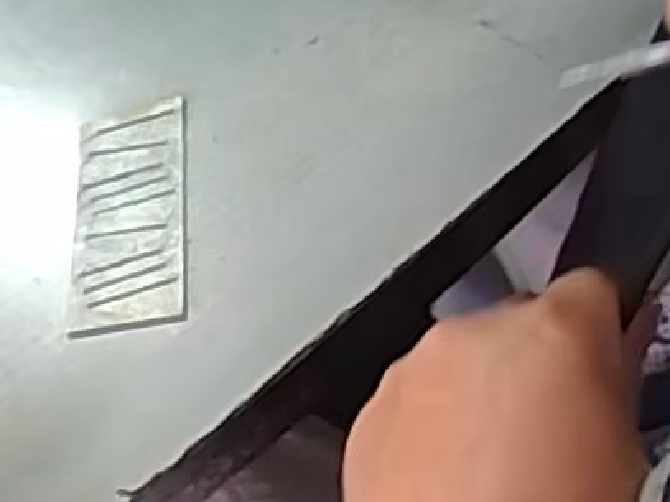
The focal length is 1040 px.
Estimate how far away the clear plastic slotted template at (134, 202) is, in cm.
47.4
